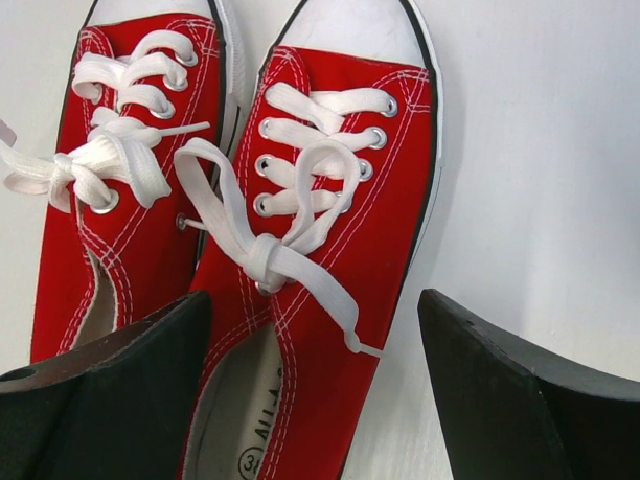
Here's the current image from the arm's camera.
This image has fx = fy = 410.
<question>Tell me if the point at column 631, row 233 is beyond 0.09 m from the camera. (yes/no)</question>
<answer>Yes</answer>
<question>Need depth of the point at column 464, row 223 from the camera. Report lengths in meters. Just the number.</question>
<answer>0.195</answer>
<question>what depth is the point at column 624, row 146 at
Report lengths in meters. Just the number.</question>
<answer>0.195</answer>
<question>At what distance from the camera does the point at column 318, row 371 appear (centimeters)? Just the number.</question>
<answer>13.6</answer>
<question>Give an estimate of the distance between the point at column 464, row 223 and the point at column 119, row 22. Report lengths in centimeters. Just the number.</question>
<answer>18.7</answer>
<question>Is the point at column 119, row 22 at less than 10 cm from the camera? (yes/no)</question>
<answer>No</answer>
